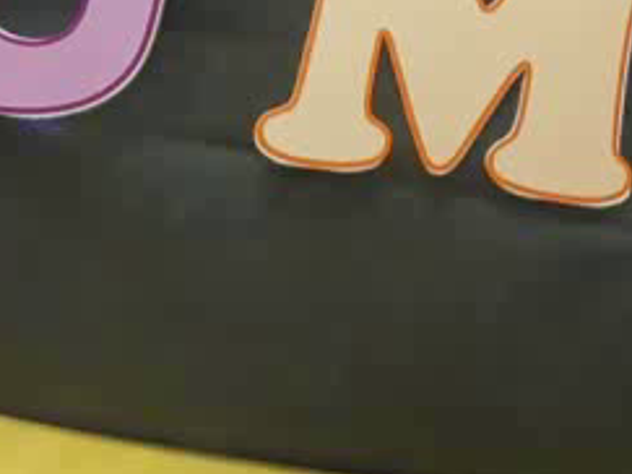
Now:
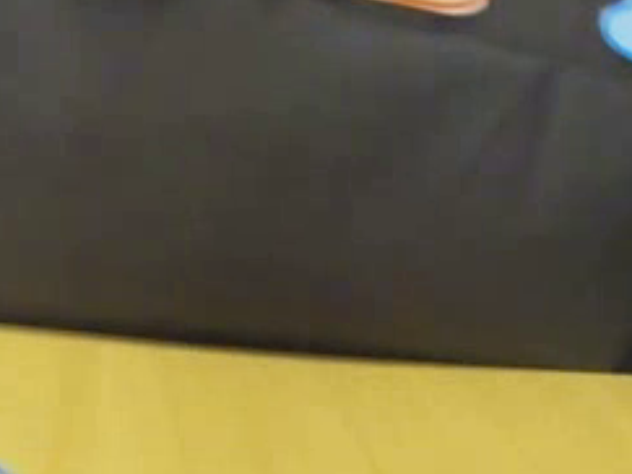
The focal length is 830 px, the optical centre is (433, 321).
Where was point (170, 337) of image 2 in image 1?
[357, 470]
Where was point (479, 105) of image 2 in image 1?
[625, 282]
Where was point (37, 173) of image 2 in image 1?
[248, 335]
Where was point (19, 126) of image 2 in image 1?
[232, 297]
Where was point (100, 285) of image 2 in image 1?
[299, 426]
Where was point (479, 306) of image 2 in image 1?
[627, 449]
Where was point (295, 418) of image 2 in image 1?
out of view
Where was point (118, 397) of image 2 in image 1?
out of view
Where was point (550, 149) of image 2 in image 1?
out of view
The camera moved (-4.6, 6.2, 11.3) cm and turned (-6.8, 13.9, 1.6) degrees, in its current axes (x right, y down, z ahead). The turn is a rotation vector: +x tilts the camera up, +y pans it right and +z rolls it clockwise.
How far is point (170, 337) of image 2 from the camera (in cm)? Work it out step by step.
In image 1: (357, 470)
Lens distortion: too large to triangulate
Depth by eye ≈ 66.7 cm
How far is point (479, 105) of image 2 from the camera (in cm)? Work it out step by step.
In image 1: (625, 282)
Lens distortion: too large to triangulate
Depth by eye ≈ 66.2 cm
